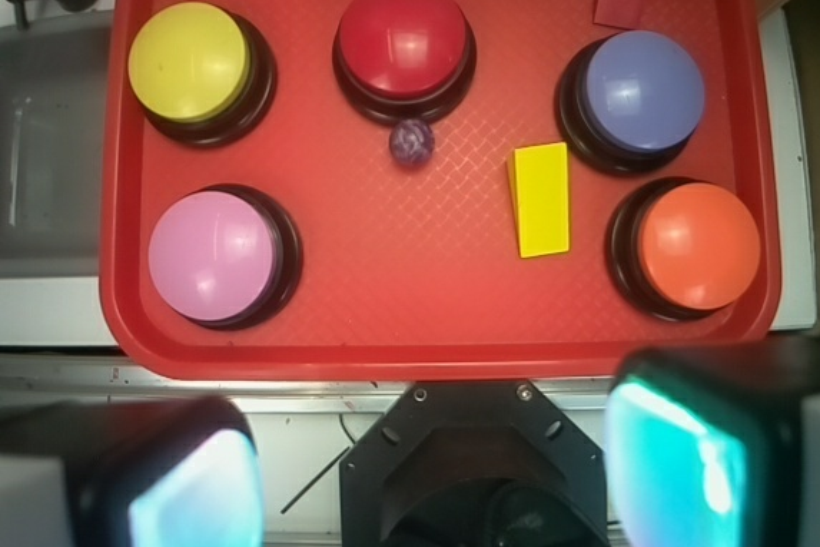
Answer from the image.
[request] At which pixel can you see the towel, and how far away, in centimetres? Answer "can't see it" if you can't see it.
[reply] can't see it
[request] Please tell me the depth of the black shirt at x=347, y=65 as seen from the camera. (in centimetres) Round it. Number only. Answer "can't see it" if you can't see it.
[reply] can't see it
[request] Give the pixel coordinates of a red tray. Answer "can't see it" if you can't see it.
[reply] x=431, y=358
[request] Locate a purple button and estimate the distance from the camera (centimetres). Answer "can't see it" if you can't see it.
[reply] x=643, y=89, 25 cm
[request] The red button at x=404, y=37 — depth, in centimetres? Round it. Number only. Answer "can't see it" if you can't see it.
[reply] 25
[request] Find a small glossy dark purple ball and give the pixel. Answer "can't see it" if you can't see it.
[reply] x=410, y=142
